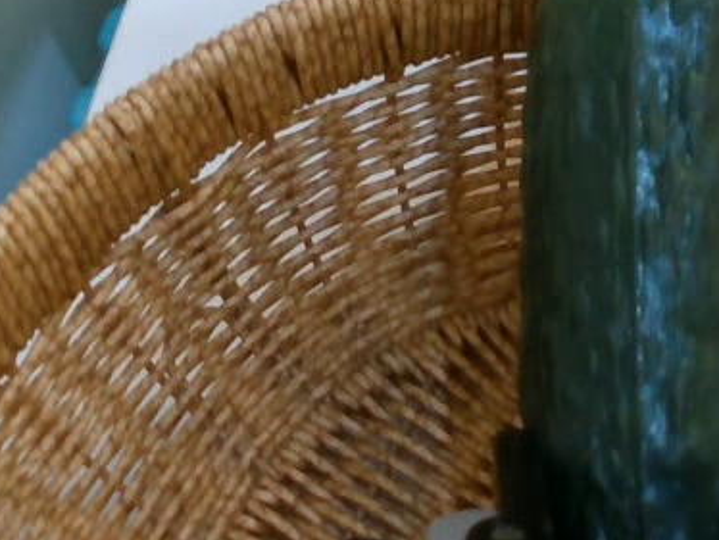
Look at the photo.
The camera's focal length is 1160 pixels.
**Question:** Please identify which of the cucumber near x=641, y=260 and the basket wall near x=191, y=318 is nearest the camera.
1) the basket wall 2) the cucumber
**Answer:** 2

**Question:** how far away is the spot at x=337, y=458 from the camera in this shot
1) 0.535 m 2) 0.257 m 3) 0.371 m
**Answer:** 2

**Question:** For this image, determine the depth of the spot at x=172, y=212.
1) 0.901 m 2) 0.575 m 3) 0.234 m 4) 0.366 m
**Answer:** 3

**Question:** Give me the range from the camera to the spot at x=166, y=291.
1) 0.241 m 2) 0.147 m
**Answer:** 1

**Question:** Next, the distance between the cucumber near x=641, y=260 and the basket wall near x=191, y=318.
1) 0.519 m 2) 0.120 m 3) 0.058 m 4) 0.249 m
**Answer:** 2

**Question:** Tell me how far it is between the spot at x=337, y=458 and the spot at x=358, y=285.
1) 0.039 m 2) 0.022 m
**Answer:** 1

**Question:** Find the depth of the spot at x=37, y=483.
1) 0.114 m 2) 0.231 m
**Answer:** 2

